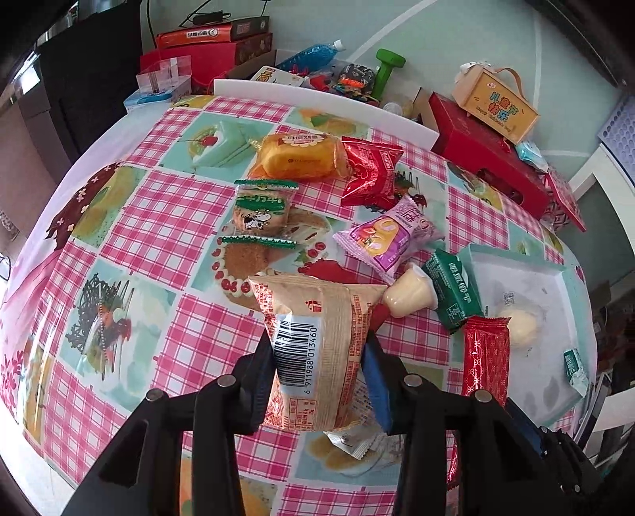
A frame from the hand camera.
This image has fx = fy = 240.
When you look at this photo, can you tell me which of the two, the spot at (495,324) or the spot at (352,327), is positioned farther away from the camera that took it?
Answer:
spot at (495,324)
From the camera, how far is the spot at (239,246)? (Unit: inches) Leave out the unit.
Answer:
8.4
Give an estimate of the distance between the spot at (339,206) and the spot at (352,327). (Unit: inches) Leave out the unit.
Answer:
7.0
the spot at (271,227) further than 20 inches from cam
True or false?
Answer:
False
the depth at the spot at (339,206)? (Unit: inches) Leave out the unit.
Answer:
10.1
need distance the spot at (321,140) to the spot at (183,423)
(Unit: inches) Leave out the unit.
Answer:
9.9
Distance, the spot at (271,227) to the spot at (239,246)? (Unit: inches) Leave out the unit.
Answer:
1.4
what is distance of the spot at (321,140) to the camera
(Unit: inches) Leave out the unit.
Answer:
8.8
